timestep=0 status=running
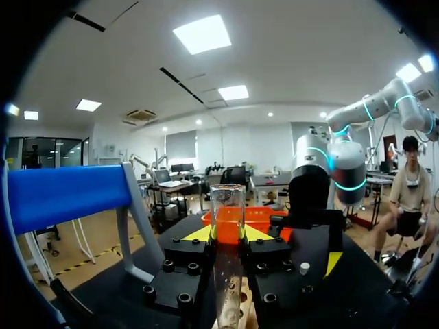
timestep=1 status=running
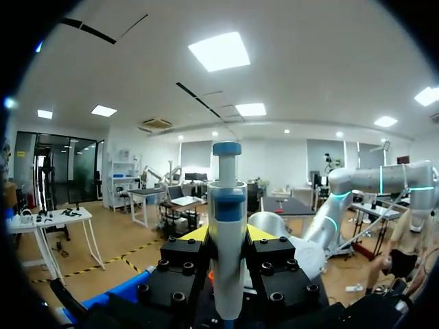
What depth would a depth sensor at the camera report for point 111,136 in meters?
Around 3.55 m.
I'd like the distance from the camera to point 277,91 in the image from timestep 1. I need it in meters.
Around 2.18 m.
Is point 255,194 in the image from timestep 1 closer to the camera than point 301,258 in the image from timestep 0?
No.
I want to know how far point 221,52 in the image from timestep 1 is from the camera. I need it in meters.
Around 1.23 m.
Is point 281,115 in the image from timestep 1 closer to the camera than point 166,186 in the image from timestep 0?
No.
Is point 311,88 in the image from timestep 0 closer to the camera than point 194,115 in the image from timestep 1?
Yes.
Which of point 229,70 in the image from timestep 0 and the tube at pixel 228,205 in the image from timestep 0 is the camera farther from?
Point 229,70 in the image from timestep 0.
